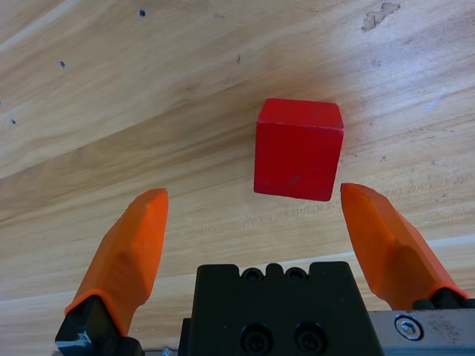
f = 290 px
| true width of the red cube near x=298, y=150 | 0.039 m. |
